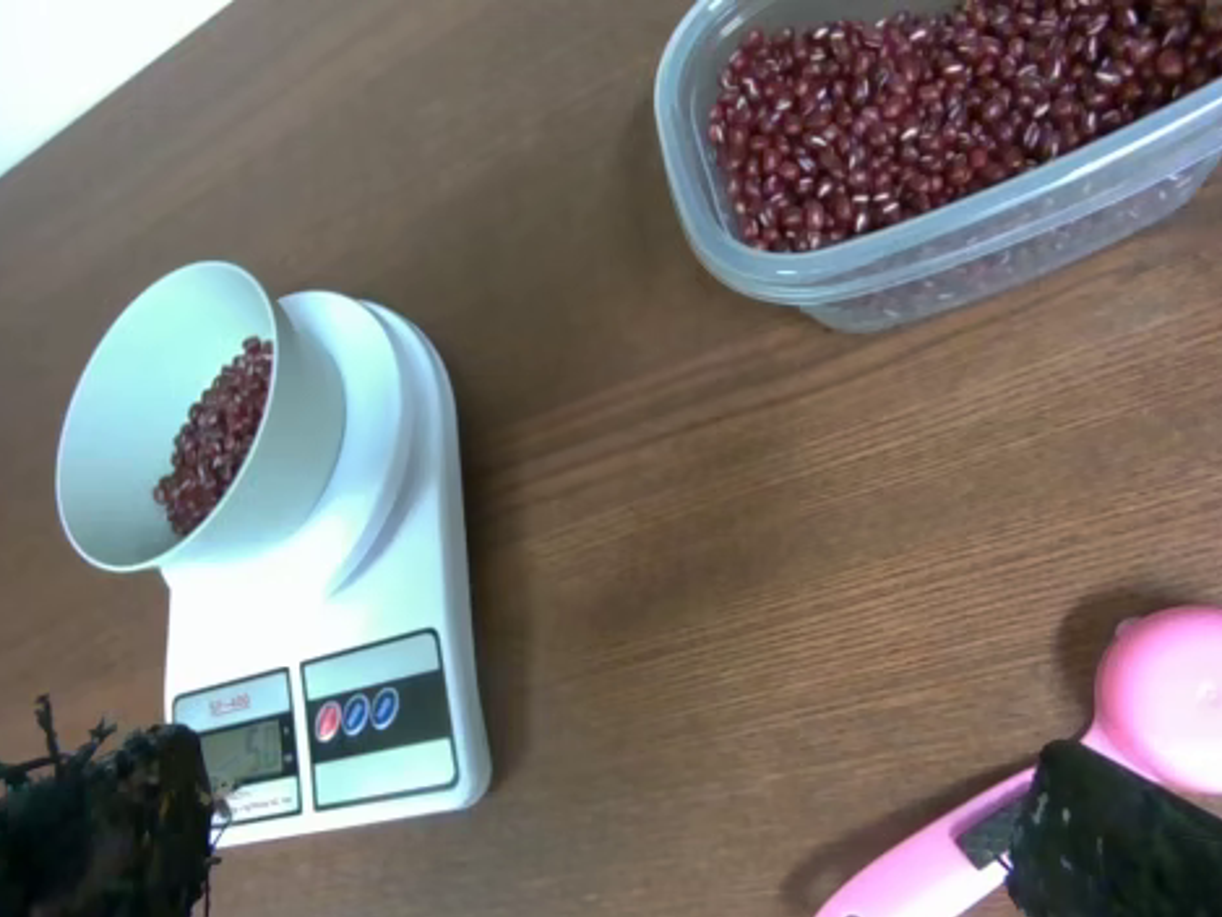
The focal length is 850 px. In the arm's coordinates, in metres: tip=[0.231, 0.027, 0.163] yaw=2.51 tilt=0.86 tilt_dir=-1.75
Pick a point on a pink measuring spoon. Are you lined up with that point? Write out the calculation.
Pink measuring spoon: pixel (1210, 704)
Spot straight below the gripper: (901, 765)
Gap right in the image ~ 0.075 m
Gap up in the image ~ 0.014 m
Image right, in the arm's axes = (cos(yaw), sin(yaw)) = (cos(2.51), sin(2.51)) = (-0.807, 0.590)
Image up, in the arm's axes = (-sin(yaw), cos(yaw)) = (-0.590, -0.807)
Move = gap right * image right + gap up * image up = 0.075 * (-0.807, 0.590) + 0.014 * (-0.590, -0.807) = (-0.069, 0.033) m
Goal = tip + move = (0.231, 0.027) + (-0.069, 0.033) = (0.162, 0.060) m
Distance to move = sqrt((-0.069)**2 + 0.033**2) = 0.076 m
Lined up (within 0.02 m)? 0.076 >= 0.02, so no
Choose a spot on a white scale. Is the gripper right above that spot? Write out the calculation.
White scale: pixel (316, 663)
Spot straight below the gripper: (901, 765)
Gap right in the image ~ -0.212 m
Gap up in the image ~ 0.034 m
Image right, in the arm's axes = (cos(yaw), sin(yaw)) = (cos(2.51), sin(2.51)) = (-0.807, 0.590)
Image up, in the arm's axes = (-sin(yaw), cos(yaw)) = (-0.590, -0.807)
Move = gap right * image right + gap up * image up = -0.212 * (-0.807, 0.590) + 0.034 * (-0.590, -0.807) = (0.151, -0.153) m
Goal = tip + move = (0.231, 0.027) + (0.151, -0.153) = (0.382, -0.126) m
Distance to move = sqrt(0.151**2 + (-0.153)**2) = 0.215 m
Lined up (within 0.02 m)? 0.215 >= 0.02, so no
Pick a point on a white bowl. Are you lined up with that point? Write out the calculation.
White bowl: pixel (201, 311)
Spot straight below the gripper: (901, 765)
Gap right in the image ~ -0.248 m
Gap up in the image ~ 0.172 m
Image right, in the arm's axes = (cos(yaw), sin(yaw)) = (cos(2.51), sin(2.51)) = (-0.807, 0.590)
Image up, in the arm's axes = (-sin(yaw), cos(yaw)) = (-0.590, -0.807)
Move = gap right * image right + gap up * image up = -0.248 * (-0.807, 0.590) + 0.172 * (-0.590, -0.807) = (0.099, -0.285) m
Goal = tip + move = (0.231, 0.027) + (0.099, -0.285) = (0.330, -0.258) m
Distance to move = sqrt(0.099**2 + (-0.285)**2) = 0.302 m
Lined up (within 0.02 m)? 0.302 >= 0.02, so no
